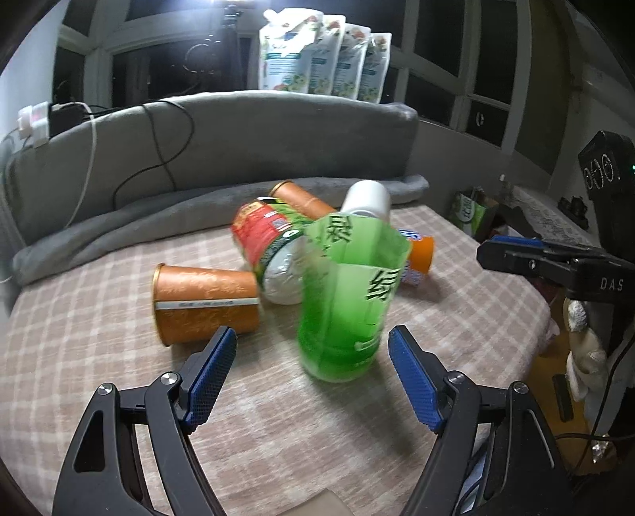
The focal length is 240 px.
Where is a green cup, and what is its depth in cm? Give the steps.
Location: (349, 318)
Endpoints: (303, 292), (388, 305)
Size in the image = sqrt((388 - 303)^2 + (305 - 292)^2) = 86 px
Real size: about 4.9 cm
Distance = focal length * real size / size in the image = 240 * 4.9 / 86 = 13.7 cm
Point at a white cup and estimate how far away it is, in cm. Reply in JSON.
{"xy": [367, 197], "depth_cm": 30.7}
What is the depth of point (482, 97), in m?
1.197
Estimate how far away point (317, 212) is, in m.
0.294
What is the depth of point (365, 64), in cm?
42.8
